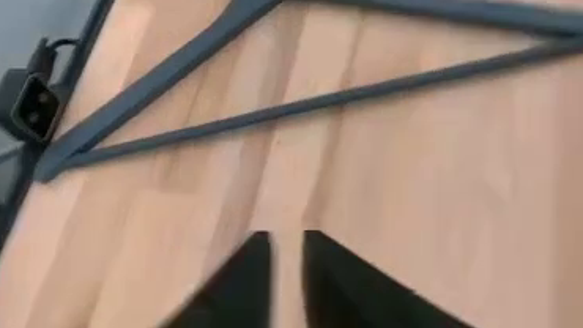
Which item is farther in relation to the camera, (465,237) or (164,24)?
(164,24)

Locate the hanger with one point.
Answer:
[360, 27]

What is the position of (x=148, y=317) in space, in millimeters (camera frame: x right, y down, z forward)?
(-98, 105, 338)

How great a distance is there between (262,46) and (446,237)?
208 millimetres

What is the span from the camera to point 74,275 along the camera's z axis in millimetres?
357

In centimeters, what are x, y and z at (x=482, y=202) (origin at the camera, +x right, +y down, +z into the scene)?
(12.4, 2.5, 35.0)

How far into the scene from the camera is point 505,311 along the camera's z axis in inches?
12.58

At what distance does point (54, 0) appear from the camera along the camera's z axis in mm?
1727

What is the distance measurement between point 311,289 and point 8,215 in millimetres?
369

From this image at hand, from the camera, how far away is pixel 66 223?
1.231 ft

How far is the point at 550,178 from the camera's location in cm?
35.2

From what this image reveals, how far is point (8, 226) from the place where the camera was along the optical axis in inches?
14.96

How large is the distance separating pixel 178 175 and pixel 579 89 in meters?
0.29

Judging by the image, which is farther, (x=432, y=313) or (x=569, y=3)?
(x=569, y=3)

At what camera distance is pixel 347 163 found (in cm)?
37.2

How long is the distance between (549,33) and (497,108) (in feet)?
0.23

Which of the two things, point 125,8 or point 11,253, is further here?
point 125,8

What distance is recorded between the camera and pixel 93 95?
1.391ft
